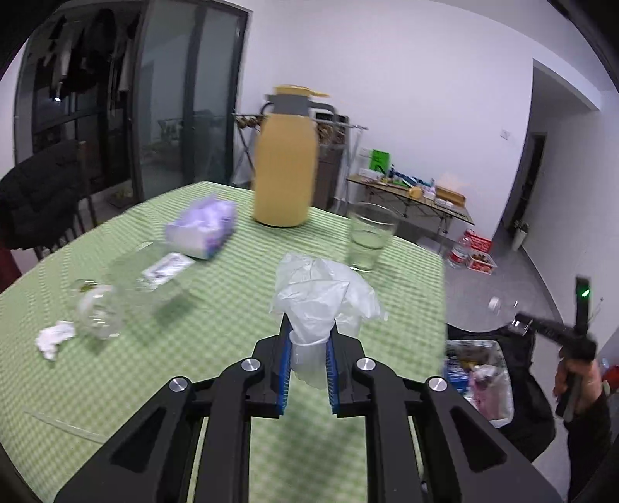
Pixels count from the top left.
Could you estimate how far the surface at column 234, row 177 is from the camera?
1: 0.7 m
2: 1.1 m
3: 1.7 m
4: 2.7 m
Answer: 4
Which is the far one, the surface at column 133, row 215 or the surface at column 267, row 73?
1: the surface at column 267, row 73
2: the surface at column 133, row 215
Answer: 1
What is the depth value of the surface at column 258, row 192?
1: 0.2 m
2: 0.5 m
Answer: 2
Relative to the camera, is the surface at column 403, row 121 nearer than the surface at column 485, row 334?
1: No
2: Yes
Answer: 1
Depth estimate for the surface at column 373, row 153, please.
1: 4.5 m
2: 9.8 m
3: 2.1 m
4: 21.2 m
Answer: 3
